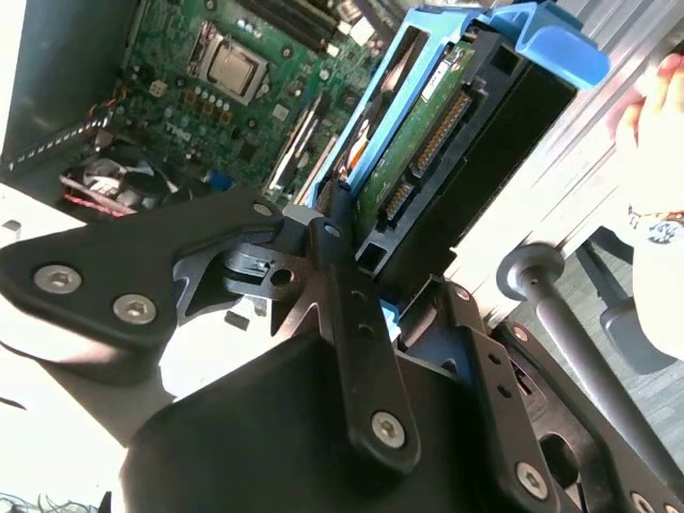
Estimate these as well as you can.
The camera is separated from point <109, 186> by 33.6 cm.
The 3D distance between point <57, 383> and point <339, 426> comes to 4.3 cm.
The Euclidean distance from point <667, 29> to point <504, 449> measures 47.2 cm.
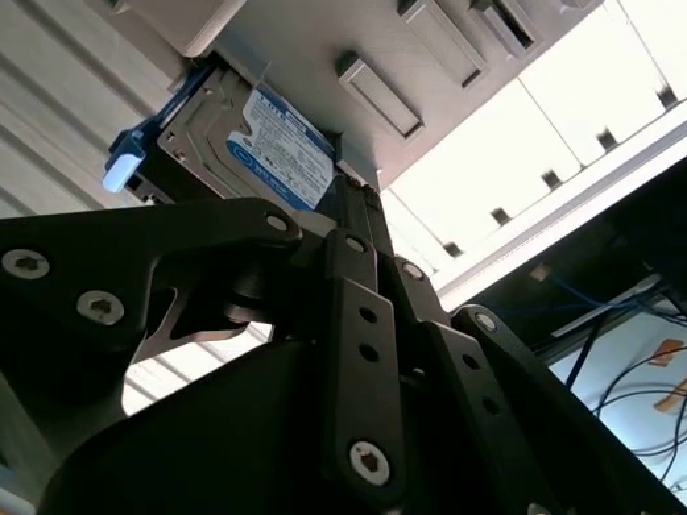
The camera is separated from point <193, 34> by 15.9 cm.
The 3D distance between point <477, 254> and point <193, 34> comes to 27.1 cm.
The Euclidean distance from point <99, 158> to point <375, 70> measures 18.6 cm.
